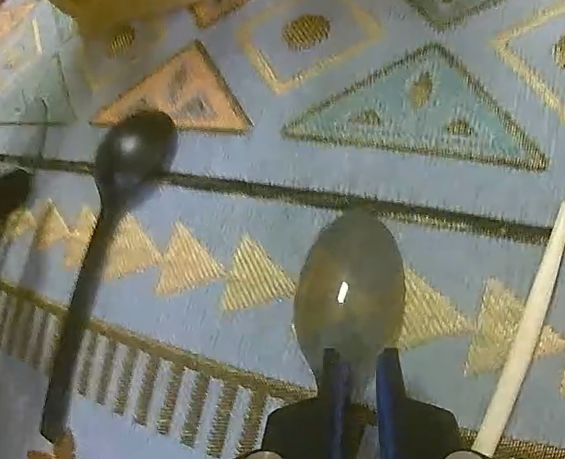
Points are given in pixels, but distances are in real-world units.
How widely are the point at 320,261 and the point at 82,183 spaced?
12.0 cm

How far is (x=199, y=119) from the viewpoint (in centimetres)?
19.4

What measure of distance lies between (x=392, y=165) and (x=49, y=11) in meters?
0.250

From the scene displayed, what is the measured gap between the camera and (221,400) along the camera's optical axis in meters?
0.158

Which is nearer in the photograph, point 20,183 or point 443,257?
point 443,257

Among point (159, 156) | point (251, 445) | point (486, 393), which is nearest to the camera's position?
point (486, 393)

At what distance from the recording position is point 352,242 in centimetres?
15.2

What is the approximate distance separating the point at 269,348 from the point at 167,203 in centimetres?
7.0

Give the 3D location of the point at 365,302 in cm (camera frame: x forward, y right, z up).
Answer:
(14.4, 2.4, -2.1)

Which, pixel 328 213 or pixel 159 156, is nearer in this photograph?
pixel 328 213

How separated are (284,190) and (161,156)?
0.055 meters

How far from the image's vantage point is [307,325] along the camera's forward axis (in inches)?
5.94

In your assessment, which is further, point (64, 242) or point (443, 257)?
point (64, 242)

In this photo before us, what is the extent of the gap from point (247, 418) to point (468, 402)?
0.226 ft

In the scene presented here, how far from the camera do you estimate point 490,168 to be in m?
0.144

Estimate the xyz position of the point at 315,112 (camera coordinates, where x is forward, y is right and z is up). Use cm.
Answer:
(17.4, 1.1, 4.1)

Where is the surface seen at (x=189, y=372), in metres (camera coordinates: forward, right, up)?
(0.166, -0.033, -0.048)

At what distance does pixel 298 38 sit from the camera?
0.186 metres

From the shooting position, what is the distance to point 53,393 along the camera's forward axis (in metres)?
0.188

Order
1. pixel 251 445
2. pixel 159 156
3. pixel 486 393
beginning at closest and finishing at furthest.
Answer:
pixel 486 393 < pixel 251 445 < pixel 159 156

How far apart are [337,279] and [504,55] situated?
3.70 inches

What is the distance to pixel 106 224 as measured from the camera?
0.198 metres

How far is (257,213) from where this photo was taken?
0.171m
